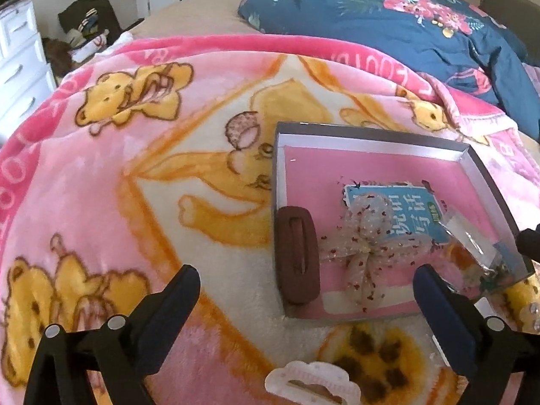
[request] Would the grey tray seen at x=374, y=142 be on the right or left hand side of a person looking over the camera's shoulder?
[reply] Right
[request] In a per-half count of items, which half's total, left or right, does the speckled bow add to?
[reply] Right
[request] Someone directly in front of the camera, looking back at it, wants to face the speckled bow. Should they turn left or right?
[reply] Left
